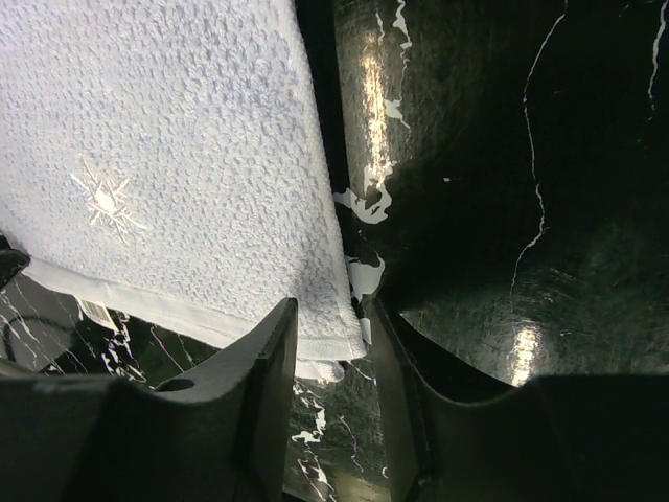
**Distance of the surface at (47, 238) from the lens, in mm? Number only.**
227

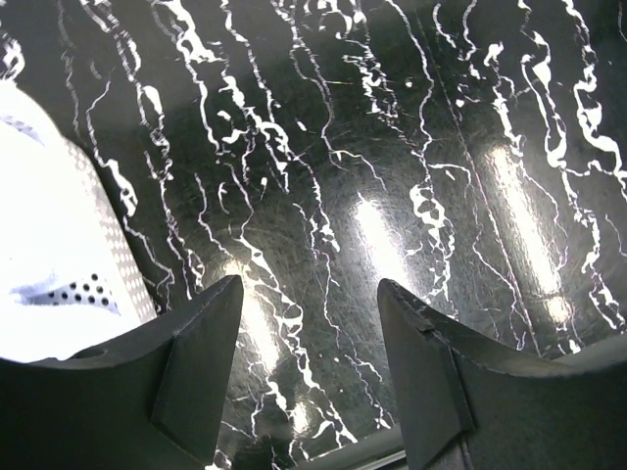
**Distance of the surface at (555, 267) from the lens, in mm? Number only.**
351

